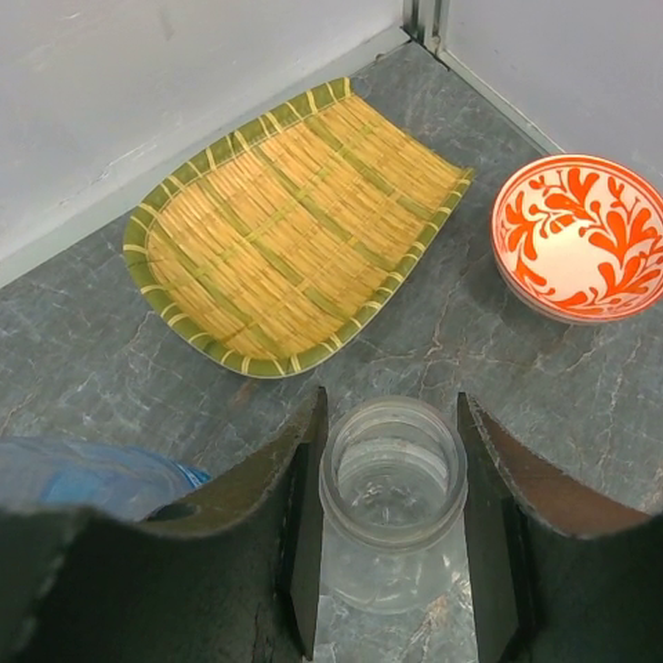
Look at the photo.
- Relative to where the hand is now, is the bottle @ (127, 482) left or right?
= left
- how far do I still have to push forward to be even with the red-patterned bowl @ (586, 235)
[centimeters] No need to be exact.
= 21
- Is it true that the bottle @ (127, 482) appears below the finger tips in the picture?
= yes
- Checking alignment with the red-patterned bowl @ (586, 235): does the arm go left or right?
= right
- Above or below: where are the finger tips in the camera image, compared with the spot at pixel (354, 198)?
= below
